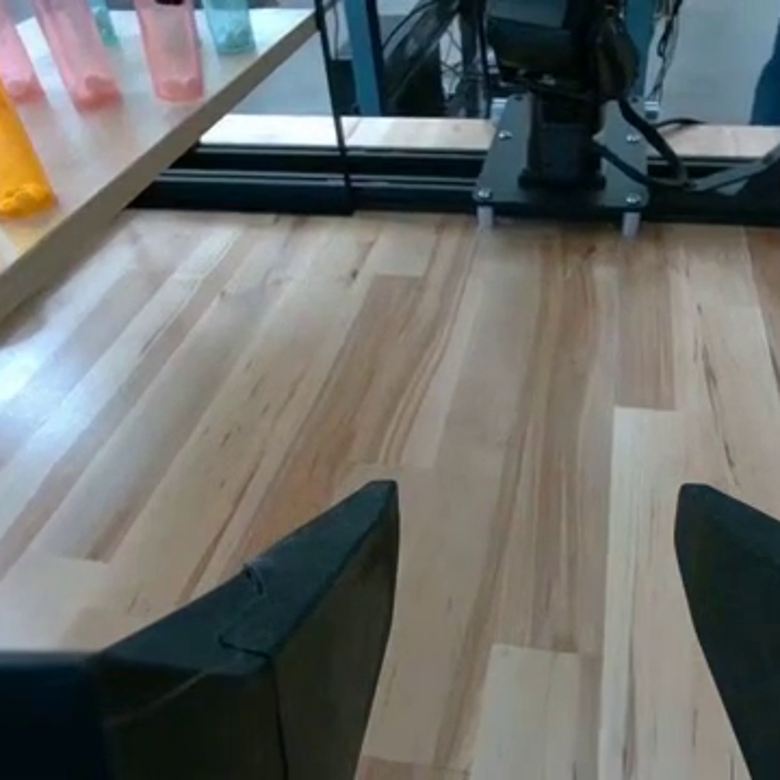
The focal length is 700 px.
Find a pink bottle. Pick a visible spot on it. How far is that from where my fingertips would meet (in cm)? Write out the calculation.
Where the fingertips would meet: at (553, 519), depth ≈ 11.0 cm
Pink bottle: at (167, 76), depth ≈ 35.4 cm
Ahead = object depth - fingertip depth = 35.4 - 11.0 = 24.4 cm
Right of the fingertips ≈ -17.3 cm
Down from the fingertips ≈ -18.1 cm
Total distance = √(ahead² + right² + down²) = √(24.4² + (-17.3)² + (-18.1)²) = 35.0 cm
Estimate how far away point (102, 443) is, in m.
0.385
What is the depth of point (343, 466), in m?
0.365
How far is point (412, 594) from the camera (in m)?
0.308
